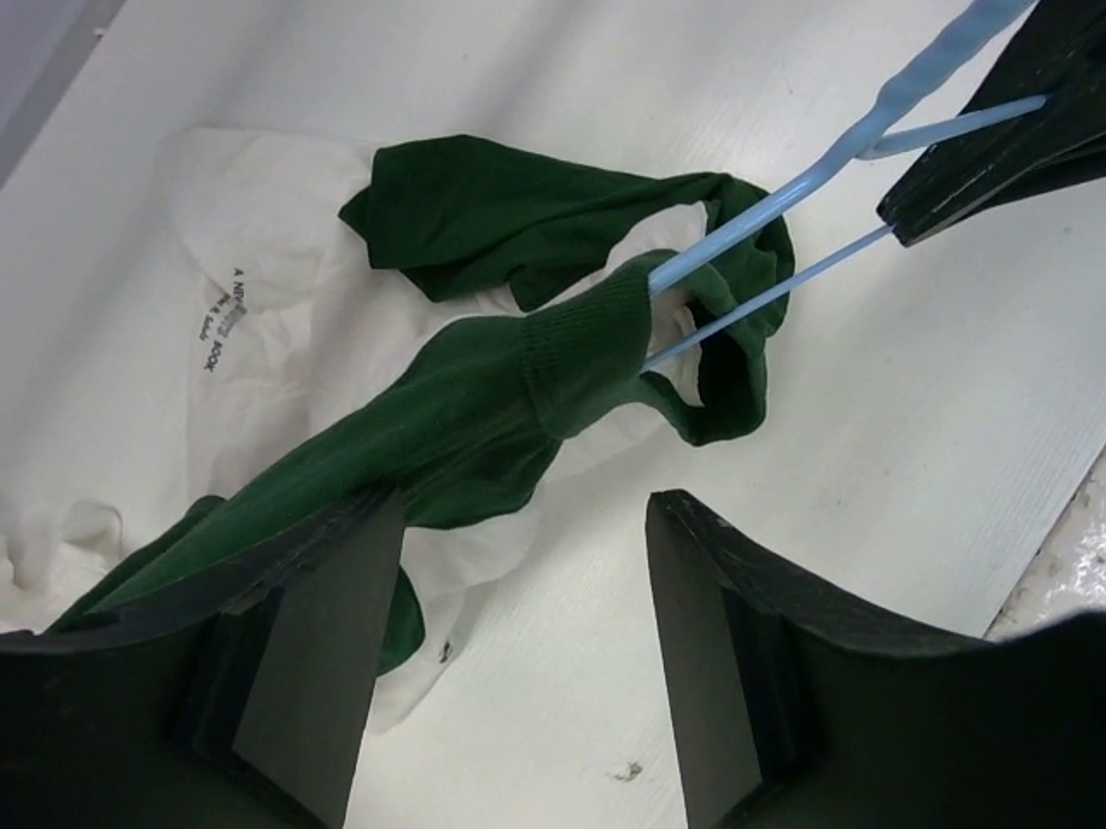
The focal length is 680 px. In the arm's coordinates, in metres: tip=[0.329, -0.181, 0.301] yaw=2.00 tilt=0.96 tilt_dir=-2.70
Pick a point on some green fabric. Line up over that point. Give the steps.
Green fabric: at (467, 432)
Where the gripper would land: (546, 485)
Offset right in the image ≈ -0.010 m
Offset up in the image ≈ 0.014 m
Image right, in the arm's axes = (cos(yaw), sin(yaw)) = (cos(2.00), sin(2.00)) = (-0.416, 0.909)
Image up, in the arm's axes = (-sin(yaw), cos(yaw)) = (-0.909, -0.416)
Move = offset right × image right + offset up × image up = -0.010 × (-0.416, 0.909) + 0.014 × (-0.909, -0.416) = (-0.009, -0.015) m
Target = tip + move = (0.329, -0.181) + (-0.009, -0.015) = (0.320, -0.196) m
Length of the move = √((-0.009)² + (-0.015)²) = 0.017 m
Already lined up (within 0.02 m)? 0.017 < 0.02, so yes
